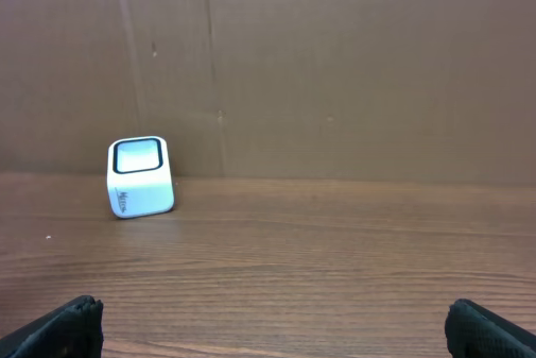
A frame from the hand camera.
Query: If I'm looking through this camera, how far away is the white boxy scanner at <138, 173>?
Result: 19.9 in
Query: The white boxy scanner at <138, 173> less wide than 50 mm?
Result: no
